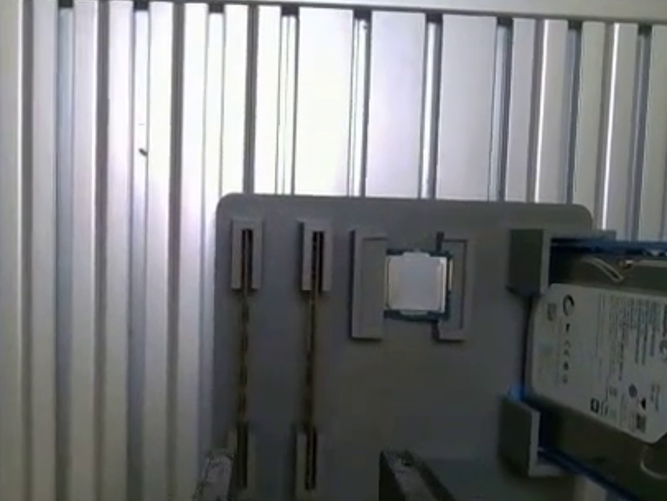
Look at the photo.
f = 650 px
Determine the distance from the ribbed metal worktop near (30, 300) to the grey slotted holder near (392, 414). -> Straight line: 20.8 cm.
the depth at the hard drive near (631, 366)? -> The camera is 27.9 cm from the hard drive near (631, 366).
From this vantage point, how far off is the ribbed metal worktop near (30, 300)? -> It's roughly 33.7 cm from the lens.
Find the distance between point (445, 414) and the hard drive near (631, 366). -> It comes to 11.2 cm.
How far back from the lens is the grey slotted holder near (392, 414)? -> 35.9 cm or so.
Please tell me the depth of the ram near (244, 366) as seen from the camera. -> Roughly 34.4 cm from the viewpoint.
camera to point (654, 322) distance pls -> I'd say 26.6 cm.
